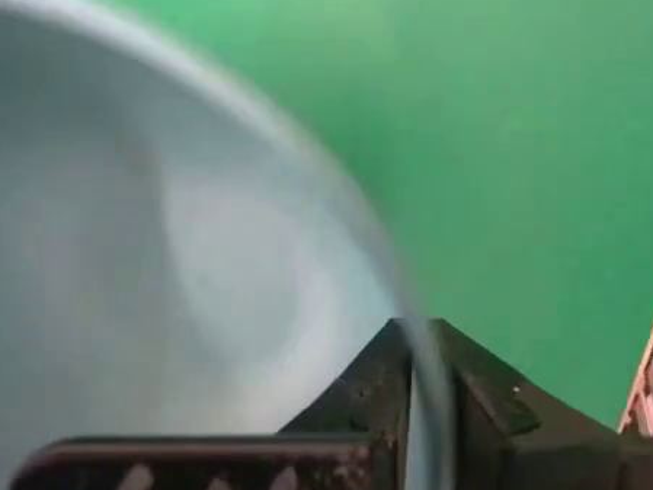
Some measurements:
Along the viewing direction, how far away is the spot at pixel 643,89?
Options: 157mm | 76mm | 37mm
157mm
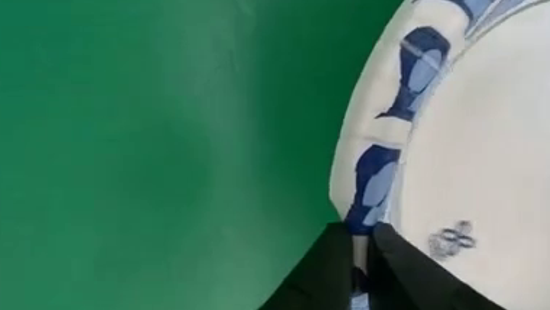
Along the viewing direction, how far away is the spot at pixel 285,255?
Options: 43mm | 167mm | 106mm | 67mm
167mm
